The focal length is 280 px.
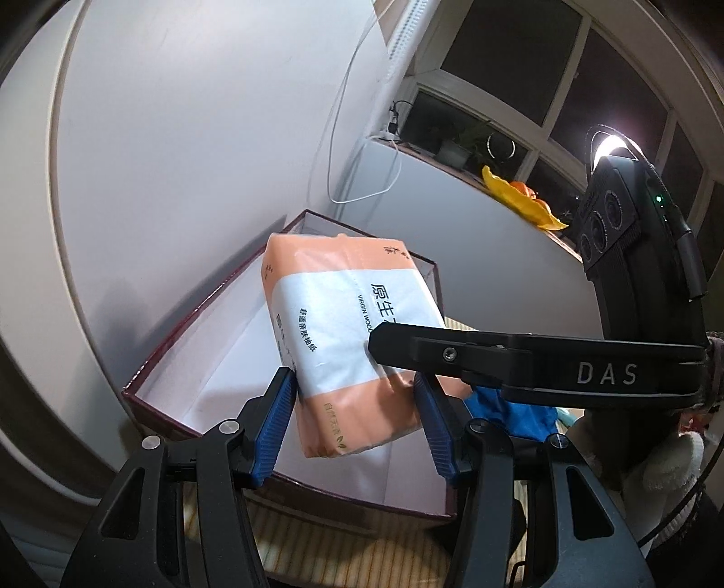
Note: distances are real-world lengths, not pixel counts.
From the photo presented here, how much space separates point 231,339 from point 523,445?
0.249m

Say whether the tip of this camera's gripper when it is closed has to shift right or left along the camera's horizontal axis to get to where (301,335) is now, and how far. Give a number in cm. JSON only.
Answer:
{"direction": "left", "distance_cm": 2.2}

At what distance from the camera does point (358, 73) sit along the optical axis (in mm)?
300

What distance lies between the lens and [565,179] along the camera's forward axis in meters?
1.061

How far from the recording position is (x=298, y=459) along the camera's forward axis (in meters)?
0.196

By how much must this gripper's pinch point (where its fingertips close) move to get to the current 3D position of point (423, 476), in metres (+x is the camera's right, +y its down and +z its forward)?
(0.047, 0.086, 0.031)

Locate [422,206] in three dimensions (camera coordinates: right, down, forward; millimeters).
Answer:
(155, -223, 615)

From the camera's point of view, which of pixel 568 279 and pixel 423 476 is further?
pixel 568 279

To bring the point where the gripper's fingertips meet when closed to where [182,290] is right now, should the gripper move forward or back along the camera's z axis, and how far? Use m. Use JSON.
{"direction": "forward", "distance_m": 0.036}

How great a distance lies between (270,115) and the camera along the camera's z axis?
173 mm

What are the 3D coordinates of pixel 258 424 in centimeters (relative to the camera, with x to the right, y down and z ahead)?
(-3.0, 3.8, 7.7)

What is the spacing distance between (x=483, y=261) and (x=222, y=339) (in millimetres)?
634

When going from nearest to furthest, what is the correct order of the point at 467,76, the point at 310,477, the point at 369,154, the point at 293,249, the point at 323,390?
the point at 323,390, the point at 293,249, the point at 310,477, the point at 369,154, the point at 467,76

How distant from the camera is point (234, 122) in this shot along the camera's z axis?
5.38 inches

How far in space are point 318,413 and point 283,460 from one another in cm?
13.0

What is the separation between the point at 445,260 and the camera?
0.676m

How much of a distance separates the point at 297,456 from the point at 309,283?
0.518 ft

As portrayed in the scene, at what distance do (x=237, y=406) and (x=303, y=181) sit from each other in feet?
0.918

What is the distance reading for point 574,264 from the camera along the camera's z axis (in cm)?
60.1

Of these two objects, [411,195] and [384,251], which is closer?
[384,251]

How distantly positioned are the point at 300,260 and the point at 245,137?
11.5cm

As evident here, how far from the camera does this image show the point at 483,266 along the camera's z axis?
664mm

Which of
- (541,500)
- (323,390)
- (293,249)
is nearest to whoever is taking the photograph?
(541,500)

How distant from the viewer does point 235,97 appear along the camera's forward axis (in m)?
0.122

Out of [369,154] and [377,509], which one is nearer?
[377,509]

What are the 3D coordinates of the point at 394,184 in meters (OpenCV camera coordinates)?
(0.089, -0.269, 0.601)

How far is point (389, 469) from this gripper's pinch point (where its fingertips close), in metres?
0.148
